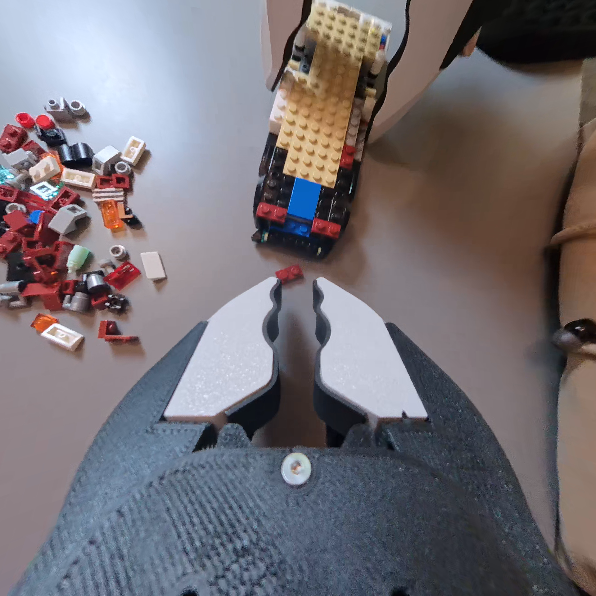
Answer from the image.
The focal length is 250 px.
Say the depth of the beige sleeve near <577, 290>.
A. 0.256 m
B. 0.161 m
B.
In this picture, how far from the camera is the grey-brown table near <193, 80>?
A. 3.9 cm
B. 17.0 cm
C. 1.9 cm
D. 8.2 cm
B.
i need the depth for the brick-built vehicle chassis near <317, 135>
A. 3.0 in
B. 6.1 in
B.
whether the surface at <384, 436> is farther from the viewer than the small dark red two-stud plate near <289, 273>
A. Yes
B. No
B.
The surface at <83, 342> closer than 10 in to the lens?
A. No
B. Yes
B.
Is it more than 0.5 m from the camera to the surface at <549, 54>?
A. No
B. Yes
A.
